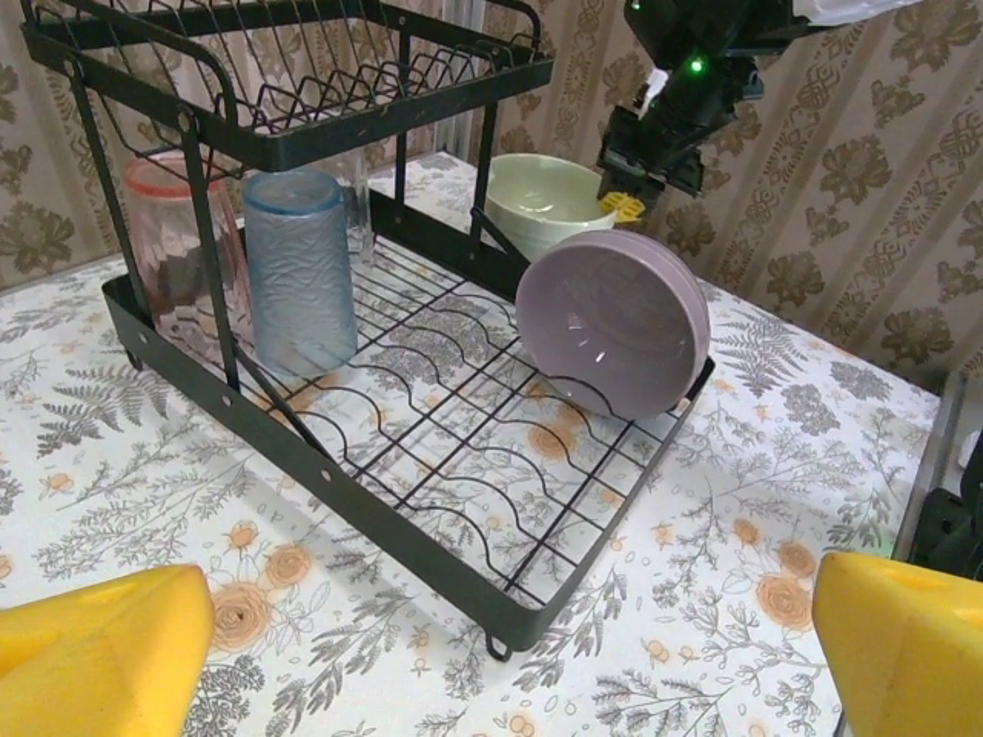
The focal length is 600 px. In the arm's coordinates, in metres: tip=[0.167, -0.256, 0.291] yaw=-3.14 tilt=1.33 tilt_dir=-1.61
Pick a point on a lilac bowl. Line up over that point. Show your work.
Lilac bowl: pixel (613, 320)
Going straight down, the gripper lands: below the picture
Offset right in the picture ≈ 0.117 m
Offset up in the picture ≈ 0.346 m
Picture right, in the arm's axes = (cos(yaw), sin(yaw)) = (cos(-3.14), sin(-3.14)) = (-1.000, -0.002)
Picture up, in the arm's axes = (-sin(yaw), cos(yaw)) = (0.002, -1.000)
Move = offset right * picture right + offset up * picture up = 0.117 * (-1.000, -0.002) + 0.346 * (0.002, -1.000) = (-0.116, -0.346) m
Goal = tip + move = (0.167, -0.256) + (-0.116, -0.346) = (0.051, -0.602) m
Length of the move = sqrt((-0.116)^2 + (-0.346)^2) = 0.365 m
Lined up to begin with (within 0.02 m)? 0.365 >= 0.02, so no
